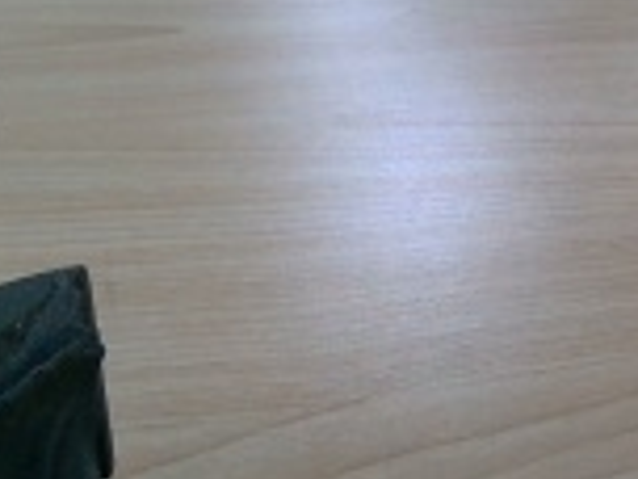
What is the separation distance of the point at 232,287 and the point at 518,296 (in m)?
0.06

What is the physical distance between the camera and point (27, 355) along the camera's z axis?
7.8 centimetres

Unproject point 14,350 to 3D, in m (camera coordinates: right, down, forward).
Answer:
(-0.024, 0.009, 0.077)

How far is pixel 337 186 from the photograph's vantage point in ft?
0.70

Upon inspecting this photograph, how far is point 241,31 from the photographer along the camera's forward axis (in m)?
0.27

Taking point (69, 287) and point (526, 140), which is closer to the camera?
point (69, 287)

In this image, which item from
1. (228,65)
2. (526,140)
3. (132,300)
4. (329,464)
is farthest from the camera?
(228,65)

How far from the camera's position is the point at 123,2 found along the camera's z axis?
0.28m

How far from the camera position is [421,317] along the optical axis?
178 millimetres

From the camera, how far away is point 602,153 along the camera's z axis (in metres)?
0.23

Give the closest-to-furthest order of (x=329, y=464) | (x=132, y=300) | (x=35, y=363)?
(x=35, y=363), (x=329, y=464), (x=132, y=300)

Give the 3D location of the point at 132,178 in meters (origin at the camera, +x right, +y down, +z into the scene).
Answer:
(-0.040, -0.013, 0.212)

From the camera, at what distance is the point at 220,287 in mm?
184

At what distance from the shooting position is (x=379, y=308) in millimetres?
180

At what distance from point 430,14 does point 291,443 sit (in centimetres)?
17.3

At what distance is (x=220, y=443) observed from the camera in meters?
0.15

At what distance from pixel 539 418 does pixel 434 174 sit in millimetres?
76

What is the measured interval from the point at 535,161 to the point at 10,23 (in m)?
0.15

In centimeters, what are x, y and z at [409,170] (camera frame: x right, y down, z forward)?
(2.2, -1.7, 21.9)

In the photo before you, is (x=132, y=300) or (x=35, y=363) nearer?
(x=35, y=363)

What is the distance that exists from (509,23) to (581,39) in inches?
0.92

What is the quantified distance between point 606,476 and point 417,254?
65 millimetres

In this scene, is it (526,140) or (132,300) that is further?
(526,140)
